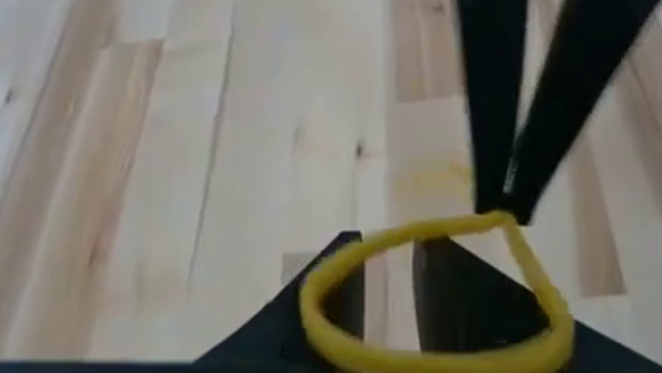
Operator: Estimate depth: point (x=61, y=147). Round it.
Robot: 0.32 m.
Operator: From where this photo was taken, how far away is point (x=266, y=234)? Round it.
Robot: 0.26 m.
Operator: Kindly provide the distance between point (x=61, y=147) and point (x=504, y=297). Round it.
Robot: 0.30 m.
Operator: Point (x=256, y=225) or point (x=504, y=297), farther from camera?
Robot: Point (x=256, y=225).
